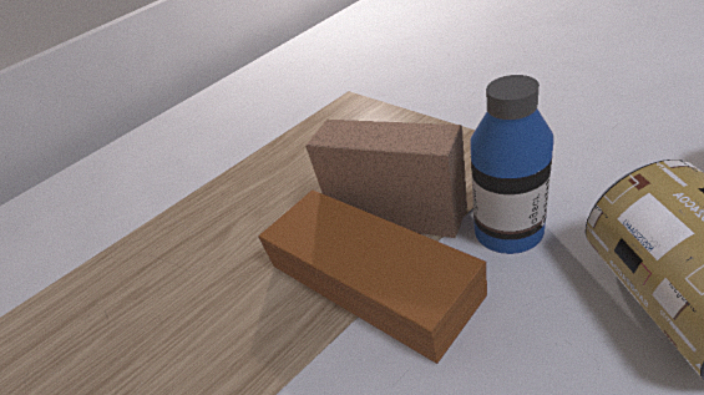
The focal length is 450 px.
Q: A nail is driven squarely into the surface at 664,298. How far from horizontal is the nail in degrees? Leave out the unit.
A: 13
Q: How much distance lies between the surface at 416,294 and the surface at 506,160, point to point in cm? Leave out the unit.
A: 9.9
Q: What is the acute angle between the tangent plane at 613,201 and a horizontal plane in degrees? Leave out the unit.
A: 50
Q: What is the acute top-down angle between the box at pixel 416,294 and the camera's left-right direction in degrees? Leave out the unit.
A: 41
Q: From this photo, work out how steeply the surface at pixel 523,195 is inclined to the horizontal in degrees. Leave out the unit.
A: 90
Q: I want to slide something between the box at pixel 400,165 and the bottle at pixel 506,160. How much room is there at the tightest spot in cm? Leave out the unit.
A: 1.0
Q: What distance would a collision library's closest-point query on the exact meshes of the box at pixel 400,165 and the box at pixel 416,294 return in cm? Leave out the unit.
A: 0.4
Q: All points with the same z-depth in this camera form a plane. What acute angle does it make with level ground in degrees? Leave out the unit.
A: 52
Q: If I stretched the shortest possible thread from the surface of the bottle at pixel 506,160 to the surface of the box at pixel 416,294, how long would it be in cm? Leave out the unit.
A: 4.0
